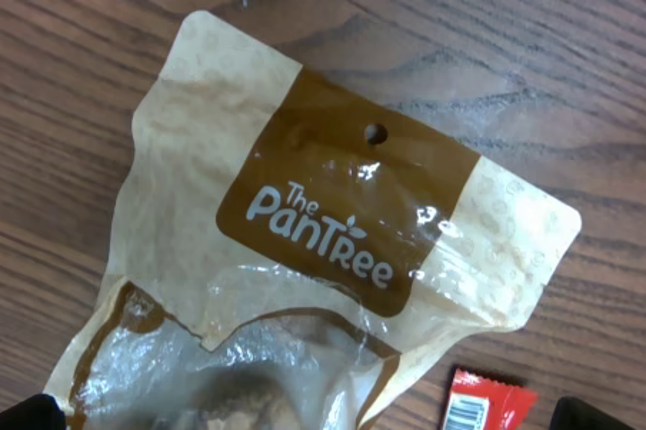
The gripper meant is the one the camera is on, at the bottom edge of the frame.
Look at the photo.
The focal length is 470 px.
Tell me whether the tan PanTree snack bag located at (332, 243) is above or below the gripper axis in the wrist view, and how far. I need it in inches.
Up by 0.4 in
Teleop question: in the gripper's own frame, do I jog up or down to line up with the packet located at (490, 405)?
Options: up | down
down
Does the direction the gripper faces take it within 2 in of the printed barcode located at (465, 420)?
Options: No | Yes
No
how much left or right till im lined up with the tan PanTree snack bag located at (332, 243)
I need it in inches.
Right by 0.4 in
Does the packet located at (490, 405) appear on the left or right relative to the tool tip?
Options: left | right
right
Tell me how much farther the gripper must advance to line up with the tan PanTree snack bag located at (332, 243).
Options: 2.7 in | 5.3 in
2.7 in
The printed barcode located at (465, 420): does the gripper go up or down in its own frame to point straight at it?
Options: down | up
down
